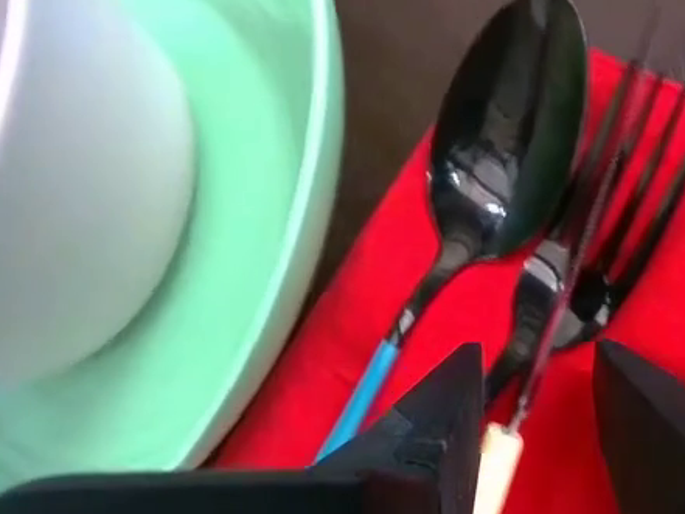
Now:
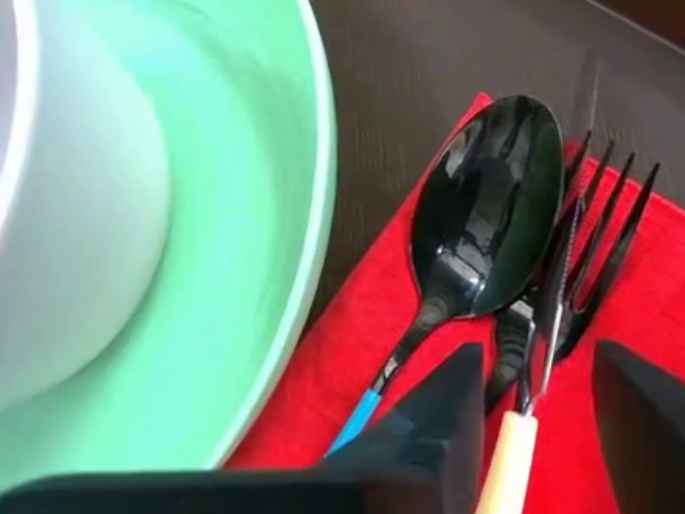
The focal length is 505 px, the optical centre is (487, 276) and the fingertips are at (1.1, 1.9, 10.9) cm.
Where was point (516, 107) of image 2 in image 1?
[535, 7]
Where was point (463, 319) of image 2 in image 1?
[486, 261]
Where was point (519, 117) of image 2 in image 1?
[539, 17]
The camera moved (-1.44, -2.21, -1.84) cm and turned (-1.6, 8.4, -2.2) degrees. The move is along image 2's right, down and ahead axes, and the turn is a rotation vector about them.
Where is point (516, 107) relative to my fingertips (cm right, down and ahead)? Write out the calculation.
Same point in image 1: (535, 7)
Lens distortion: small
Corrected for the turn = (535, 7) rotated by (1.6, -8.4, 2.2) degrees = (472, -9)
Shift in y = -9 - 107 = -116 px
Pixels from centre = -9 - 276 = -285 px
Depth = (focal length * move down - pixels from centre * move ahead) / shift = (505 * (-2.21) - (-285) * (-1.84)) / (-116) = (-1116.05 - 524.4) / (-116) = -1640.45 / (-116) = 14.1 cm
Right of the camera = (x - centre x) * depth / focal length = (516 - 487) * 14.1 / 505 = 0.8 cm
Down from the camera = (y - centre y) * depth / focal length = (107 - 276) * 14.1 / 505 = -4.7 cm
Offset = (right, down, depth) - fingertips = (0.8, -4.7, 14.1) - (1.1, 1.9, 10.9) = (-0.3, -6.6, 3.2) cm
Is that point where the fingertips would close? no
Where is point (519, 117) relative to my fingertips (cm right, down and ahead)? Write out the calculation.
Same point in image 1: (539, 17)
Lens distortion: small
Corrected for the turn = (539, 17) rotated by (1.6, -8.4, 2.2) degrees = (475, 1)
Shift in y = 1 - 117 = -116 px
Pixels from centre = 1 - 276 = -275 px
Depth = (focal length * move down - pixels from centre * move ahead) / shift = (505 * (-2.21) - (-275) * (-1.84)) / (-116) = (-1116.05 - 506) / (-116) = -1622.05 / (-116) = 14.0 cm
Right of the camera = (x - centre x) * depth / focal length = (519 - 487) * 14.0 / 505 = 0.9 cm
Down from the camera = (y - centre y) * depth / focal length = (117 - 276) * 14.0 / 505 = -4.4 cm
Offset = (right, down, depth) - fingertips = (0.9, -4.4, 14.0) - (1.1, 1.9, 10.9) = (-0.2, -6.3, 3.1) cm
Is that point where the fingertips would close? no
